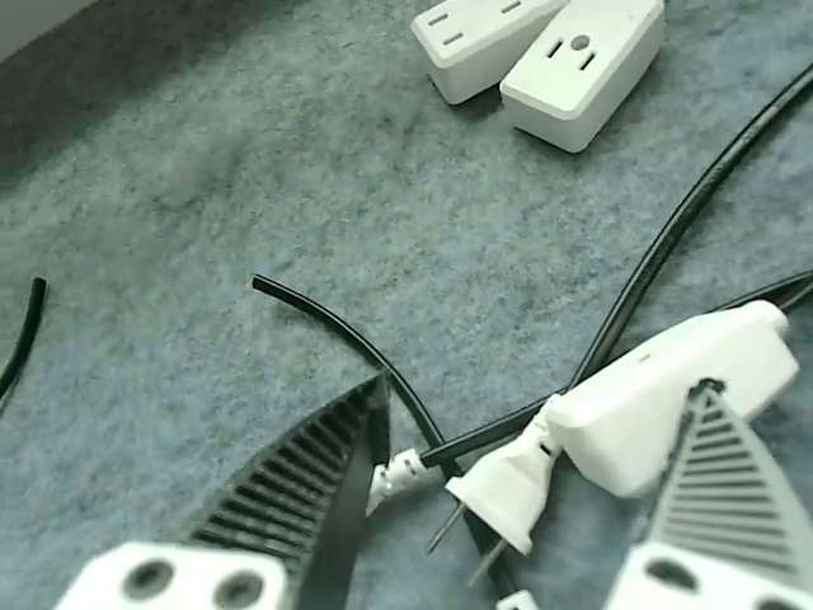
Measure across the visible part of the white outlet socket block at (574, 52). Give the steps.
Actual size ≈ 3.4 cm
Opposite edges: (545, 28), (628, 95)
Size in the image = √((628 - 545)² + (95 - 28)²) = 107 px
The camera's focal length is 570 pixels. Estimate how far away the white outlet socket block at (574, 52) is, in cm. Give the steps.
Depth = focal length · actual size / size in the image = 570 · 3.4 / 107 = 18.1 cm
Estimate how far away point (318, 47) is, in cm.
24.9
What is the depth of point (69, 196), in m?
0.272
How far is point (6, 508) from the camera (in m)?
0.213
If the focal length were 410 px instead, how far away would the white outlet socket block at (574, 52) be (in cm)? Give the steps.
Depth = focal length · actual size / size in the image = 410 · 3.4 / 107 = 13.0 cm
